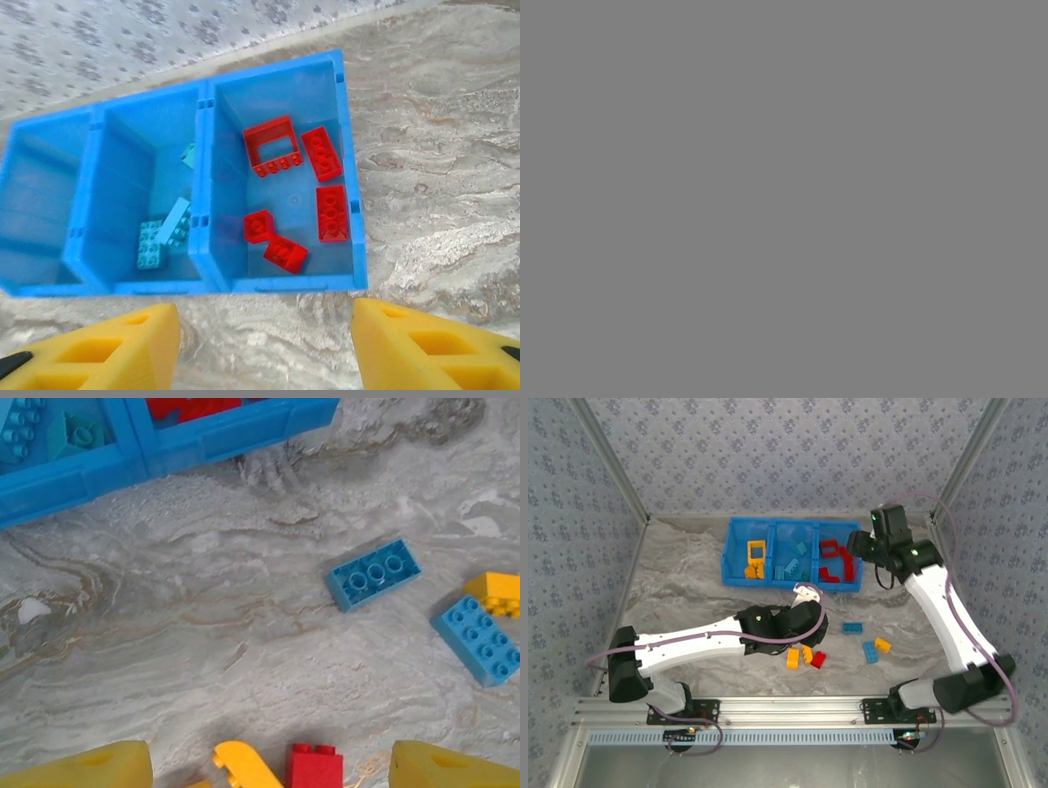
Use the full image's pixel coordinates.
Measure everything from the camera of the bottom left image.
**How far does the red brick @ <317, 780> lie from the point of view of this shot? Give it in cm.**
approx. 24.5 centimetres

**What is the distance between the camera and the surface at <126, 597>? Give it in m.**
approx. 0.303 metres

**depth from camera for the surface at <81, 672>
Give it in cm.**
approx. 28.3 centimetres

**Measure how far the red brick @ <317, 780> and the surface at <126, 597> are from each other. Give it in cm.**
approx. 18.1 centimetres

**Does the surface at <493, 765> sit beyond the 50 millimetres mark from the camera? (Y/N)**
Y

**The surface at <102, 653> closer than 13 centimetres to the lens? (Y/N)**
N

